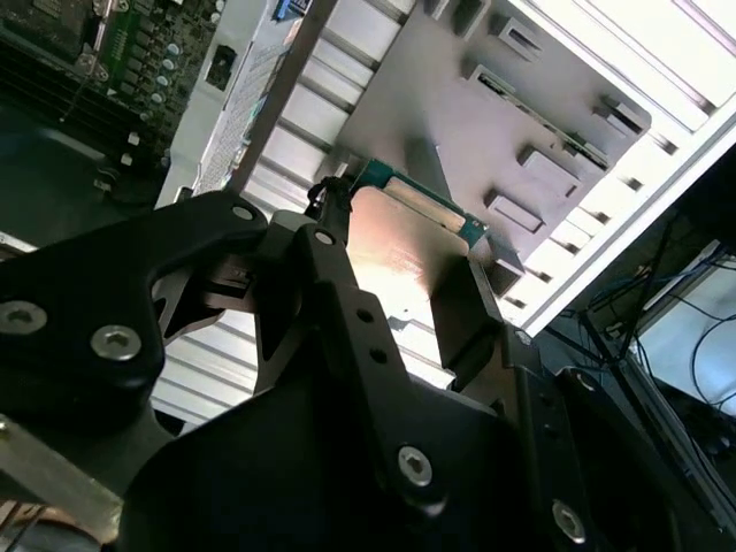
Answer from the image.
**How far does the surface at (247, 231) lie from the point of view of this shot?**
10.4 centimeters.

**How far does the surface at (504, 87) lie from the point of view of this shot?**
34.4 centimeters.

**How far does the surface at (487, 182) lie from the point of view of this shot?**
40.8 centimeters.

**How far does the surface at (481, 176) lie from the point of view of this shot?**
40.6 centimeters.

**How far does the surface at (608, 84) lie from the point of view of this shot?**
36.1 centimeters.

